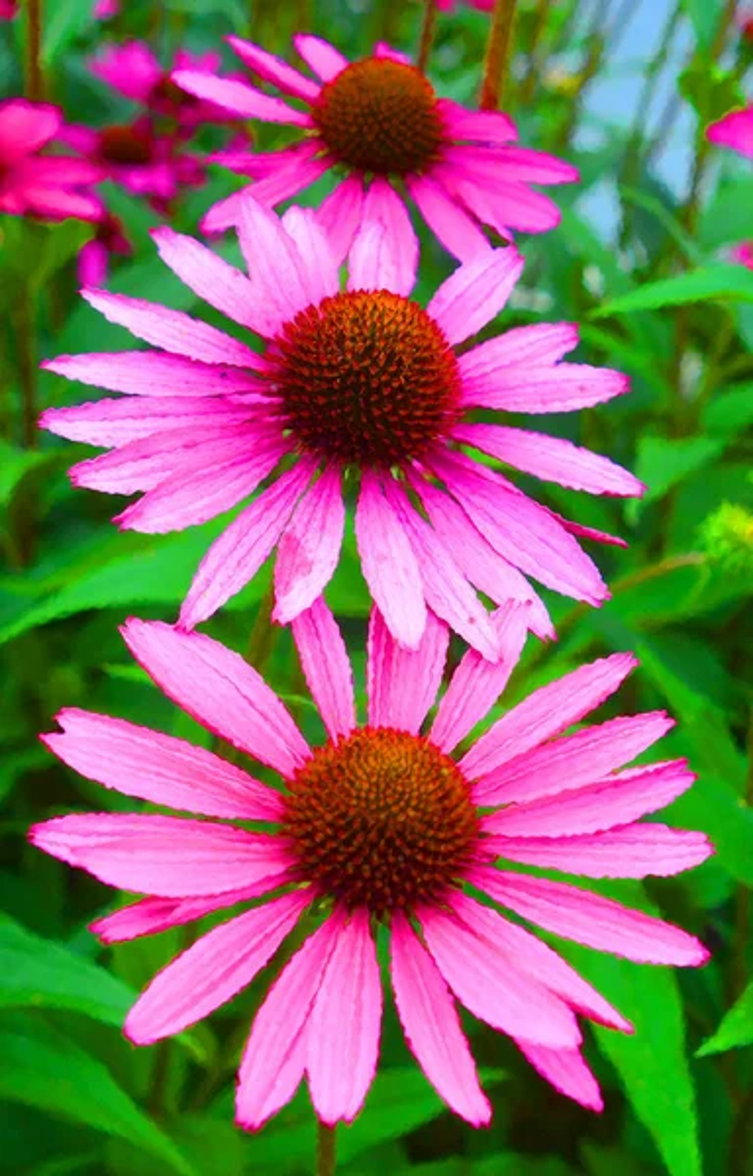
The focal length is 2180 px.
the echinacea flower at (379, 855) width, estimated (cm): 10.6
direct distance the pink petal at (163, 853)–the echinacea flower at (379, 855) (cm): 4.2
camera range to the dark red disc florets at (381, 820) (cm): 35.7
the dark red disc florets at (381, 820) est. width (cm): 3.2
width across the pink petal at (163, 853) (cm): 1.2
the pink petal at (163, 853) tip-to-tip length (cm): 4.0
